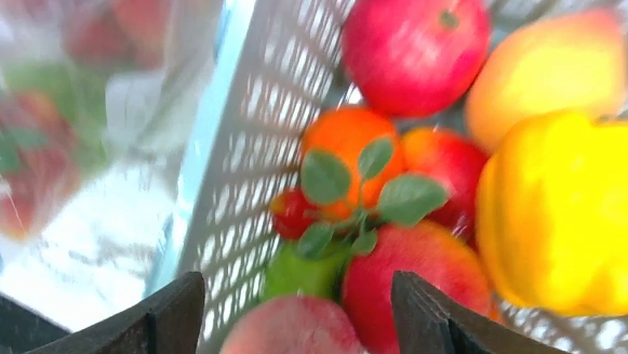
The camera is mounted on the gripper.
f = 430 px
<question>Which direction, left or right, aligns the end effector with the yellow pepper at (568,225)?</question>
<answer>right</answer>
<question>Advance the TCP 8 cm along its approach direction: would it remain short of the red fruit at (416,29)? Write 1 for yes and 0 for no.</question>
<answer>1</answer>
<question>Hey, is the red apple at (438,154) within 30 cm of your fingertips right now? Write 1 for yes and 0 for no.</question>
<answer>1</answer>
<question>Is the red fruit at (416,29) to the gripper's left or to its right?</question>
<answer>right</answer>
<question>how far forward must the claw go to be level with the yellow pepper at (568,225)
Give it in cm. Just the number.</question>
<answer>1.9</answer>
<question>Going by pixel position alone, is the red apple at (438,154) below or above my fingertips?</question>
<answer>above</answer>
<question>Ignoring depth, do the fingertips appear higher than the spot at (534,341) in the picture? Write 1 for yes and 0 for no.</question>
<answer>1</answer>
